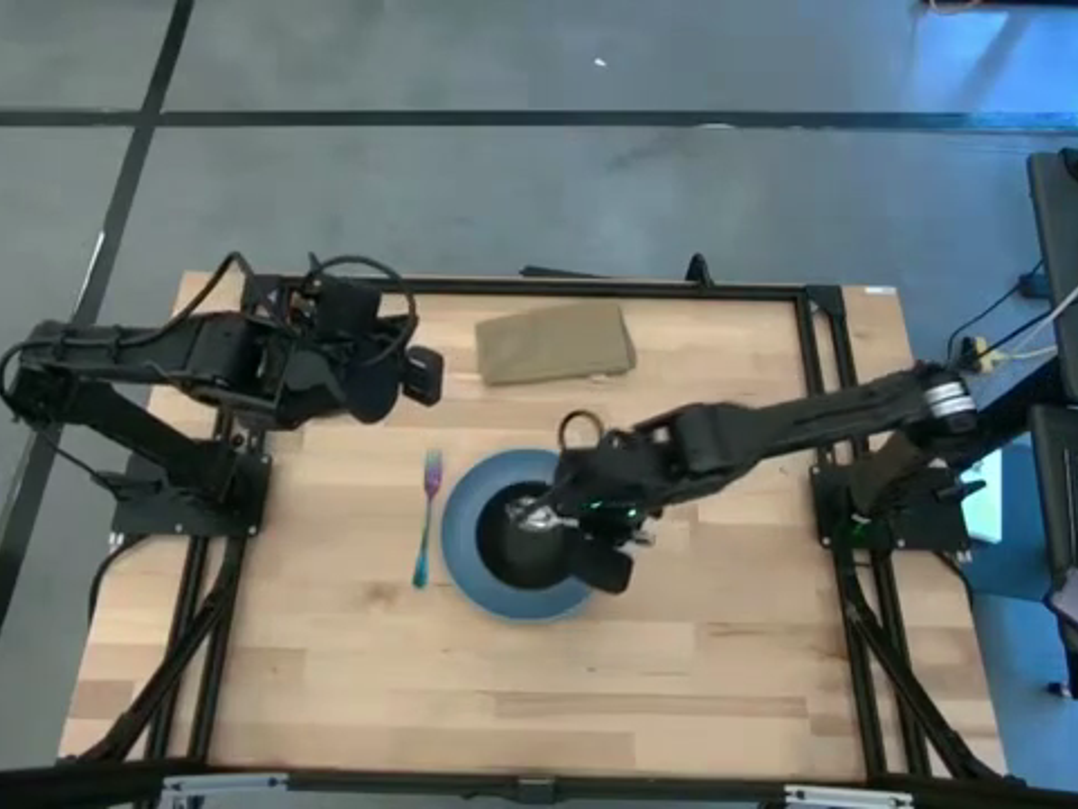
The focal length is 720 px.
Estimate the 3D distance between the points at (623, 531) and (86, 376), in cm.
54.2
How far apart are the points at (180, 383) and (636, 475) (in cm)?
40.1
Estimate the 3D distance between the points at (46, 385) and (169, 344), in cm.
16.1
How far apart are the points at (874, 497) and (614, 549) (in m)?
0.374
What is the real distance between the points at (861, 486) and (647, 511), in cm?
34.4
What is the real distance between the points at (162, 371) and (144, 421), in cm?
27.8
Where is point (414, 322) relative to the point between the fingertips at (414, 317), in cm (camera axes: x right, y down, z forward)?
0.2, 0.6, -1.4
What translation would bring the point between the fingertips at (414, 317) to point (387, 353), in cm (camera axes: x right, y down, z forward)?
-1.3, 4.5, -8.1
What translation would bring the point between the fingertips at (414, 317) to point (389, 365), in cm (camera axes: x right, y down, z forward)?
-1.1, 5.6, -8.4
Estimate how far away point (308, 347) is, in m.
0.662
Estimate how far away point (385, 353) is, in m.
0.701
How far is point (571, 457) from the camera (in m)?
0.682
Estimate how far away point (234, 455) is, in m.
0.939
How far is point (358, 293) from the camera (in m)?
0.644
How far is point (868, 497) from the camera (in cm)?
89.6
